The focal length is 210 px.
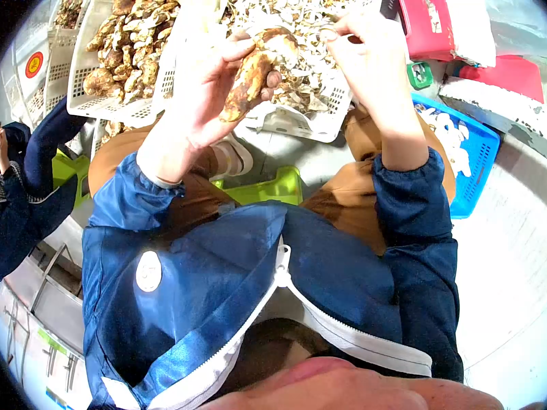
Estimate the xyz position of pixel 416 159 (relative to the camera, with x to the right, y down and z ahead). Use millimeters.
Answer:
(153, -50, 185)

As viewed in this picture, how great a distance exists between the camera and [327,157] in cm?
77.8

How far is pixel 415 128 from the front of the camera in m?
0.171

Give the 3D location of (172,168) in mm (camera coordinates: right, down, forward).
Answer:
(-111, -40, 209)

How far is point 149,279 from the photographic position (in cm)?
12.9

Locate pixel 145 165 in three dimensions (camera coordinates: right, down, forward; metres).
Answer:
(-0.142, -0.043, 0.199)

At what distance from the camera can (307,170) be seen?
0.823 meters

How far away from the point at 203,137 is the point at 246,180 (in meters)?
0.675

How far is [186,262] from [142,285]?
1.77 inches

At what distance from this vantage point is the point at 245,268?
133 millimetres

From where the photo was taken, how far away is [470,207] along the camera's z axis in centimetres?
62.7

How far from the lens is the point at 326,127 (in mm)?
393

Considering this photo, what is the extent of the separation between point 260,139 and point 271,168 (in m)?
0.128

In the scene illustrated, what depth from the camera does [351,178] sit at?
0.384 meters

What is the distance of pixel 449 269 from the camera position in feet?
0.617
